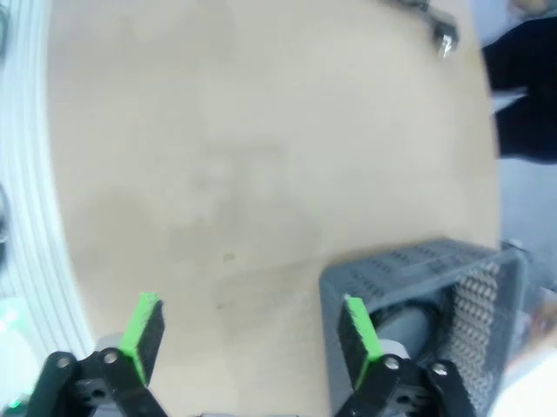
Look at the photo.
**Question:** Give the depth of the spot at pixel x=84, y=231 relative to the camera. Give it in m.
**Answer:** 0.306

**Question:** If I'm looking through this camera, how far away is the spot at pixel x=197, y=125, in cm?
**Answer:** 31.3

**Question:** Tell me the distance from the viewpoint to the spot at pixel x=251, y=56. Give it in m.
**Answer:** 0.312

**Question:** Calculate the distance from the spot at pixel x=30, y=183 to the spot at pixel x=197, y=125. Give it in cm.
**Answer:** 21.2

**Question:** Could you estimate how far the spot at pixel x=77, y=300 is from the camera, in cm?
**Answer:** 31.3

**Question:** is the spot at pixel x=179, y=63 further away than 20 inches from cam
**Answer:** no

